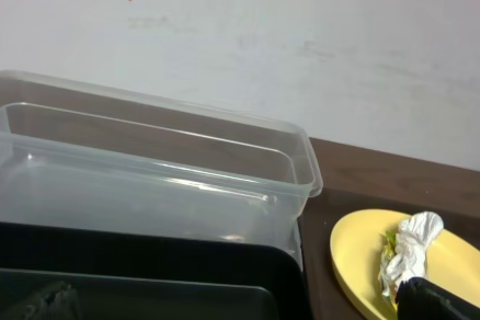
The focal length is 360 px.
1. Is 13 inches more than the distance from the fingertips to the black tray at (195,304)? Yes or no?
yes
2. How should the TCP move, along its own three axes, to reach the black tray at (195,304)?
left 1.3 inches; down 5.9 inches; forward 5.5 inches
